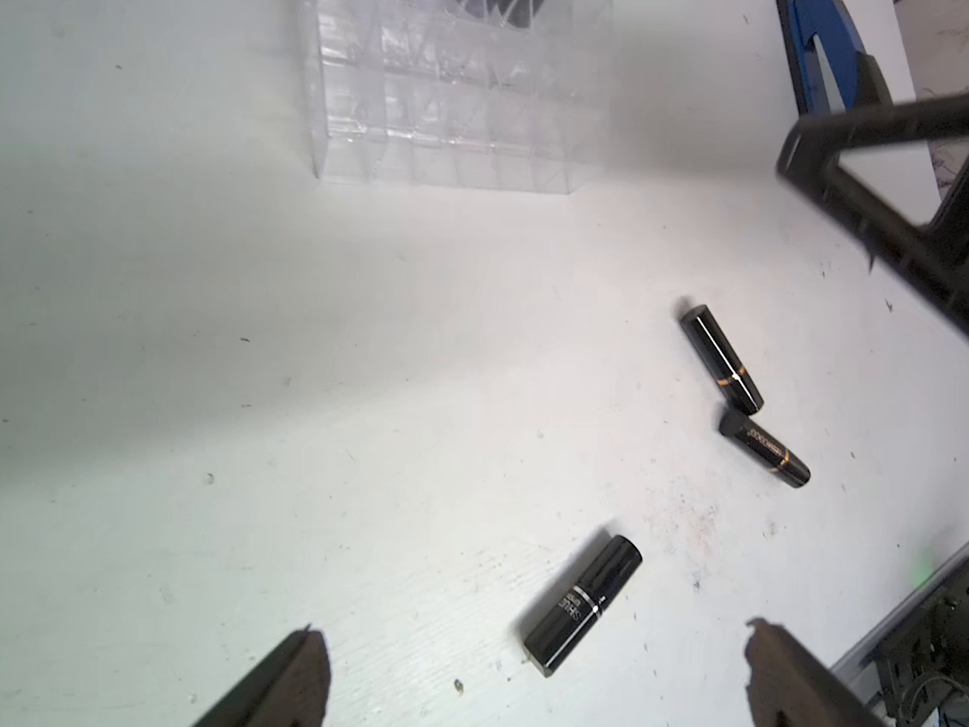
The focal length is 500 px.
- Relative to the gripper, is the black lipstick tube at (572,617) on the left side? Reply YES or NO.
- NO
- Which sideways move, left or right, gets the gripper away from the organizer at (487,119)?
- right
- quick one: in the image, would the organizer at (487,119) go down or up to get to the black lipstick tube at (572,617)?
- down
